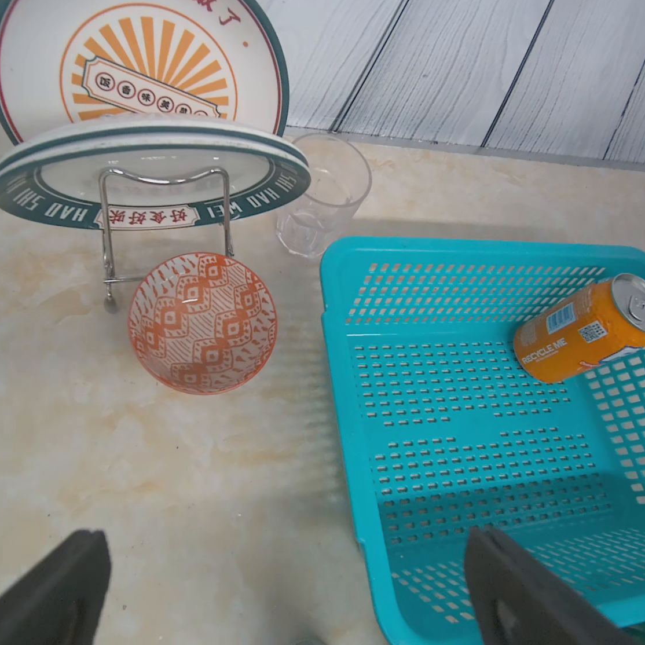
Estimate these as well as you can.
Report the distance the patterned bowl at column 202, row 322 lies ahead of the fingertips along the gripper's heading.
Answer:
Still 252 mm.
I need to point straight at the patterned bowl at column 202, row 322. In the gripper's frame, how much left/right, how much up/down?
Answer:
The gripper should go 67 mm left and 74 mm down.
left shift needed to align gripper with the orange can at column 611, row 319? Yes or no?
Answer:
No
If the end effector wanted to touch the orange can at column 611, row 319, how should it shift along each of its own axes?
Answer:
The fingertips will meet the orange can at column 611, row 319 after a gripper-frame move of 278 mm right, 57 mm down and 226 mm forward.
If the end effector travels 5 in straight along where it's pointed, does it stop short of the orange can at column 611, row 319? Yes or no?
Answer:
Yes
